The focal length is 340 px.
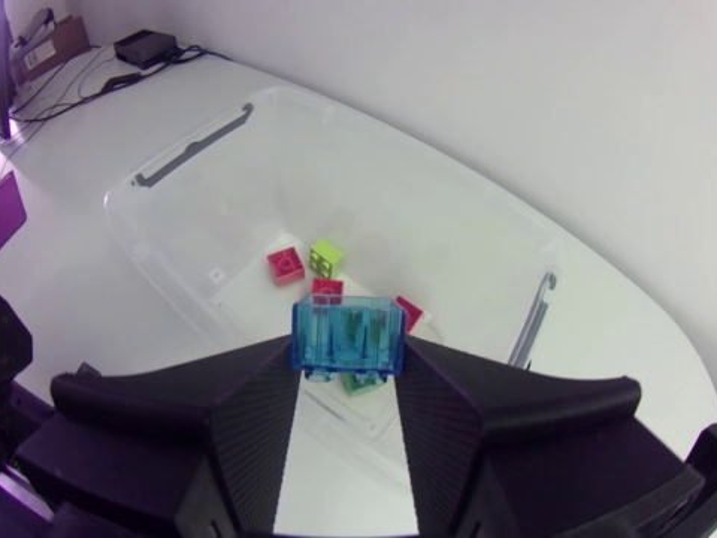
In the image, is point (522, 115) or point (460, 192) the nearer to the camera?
point (460, 192)

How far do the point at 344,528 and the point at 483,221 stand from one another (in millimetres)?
288

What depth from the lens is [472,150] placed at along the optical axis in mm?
491

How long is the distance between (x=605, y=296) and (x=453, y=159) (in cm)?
32.1

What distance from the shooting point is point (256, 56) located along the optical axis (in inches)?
23.90

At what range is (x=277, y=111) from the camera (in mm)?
276

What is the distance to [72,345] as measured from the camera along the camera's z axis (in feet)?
0.95

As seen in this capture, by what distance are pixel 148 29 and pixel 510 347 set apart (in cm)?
126.6

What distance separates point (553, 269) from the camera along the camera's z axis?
0.643 feet

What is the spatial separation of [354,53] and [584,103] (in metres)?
0.37

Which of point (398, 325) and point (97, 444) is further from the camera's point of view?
point (398, 325)

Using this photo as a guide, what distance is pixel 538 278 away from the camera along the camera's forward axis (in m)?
0.21

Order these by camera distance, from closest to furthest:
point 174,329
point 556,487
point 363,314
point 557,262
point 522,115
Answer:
point 556,487 → point 363,314 → point 557,262 → point 174,329 → point 522,115

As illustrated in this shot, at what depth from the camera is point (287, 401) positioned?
88mm

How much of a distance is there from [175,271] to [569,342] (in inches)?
16.51

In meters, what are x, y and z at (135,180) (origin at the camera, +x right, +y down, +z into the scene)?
(-0.166, -0.064, 0.207)

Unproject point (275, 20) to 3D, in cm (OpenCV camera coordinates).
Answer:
(-15.7, -47.2, 50.7)

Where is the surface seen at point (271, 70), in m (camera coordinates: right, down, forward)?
(-0.185, -0.420, 0.618)

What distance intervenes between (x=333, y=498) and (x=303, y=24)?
2.254 feet

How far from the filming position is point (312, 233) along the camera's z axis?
0.38 meters

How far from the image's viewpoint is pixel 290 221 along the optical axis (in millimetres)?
391

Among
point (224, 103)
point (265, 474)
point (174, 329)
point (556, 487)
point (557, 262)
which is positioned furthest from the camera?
point (224, 103)
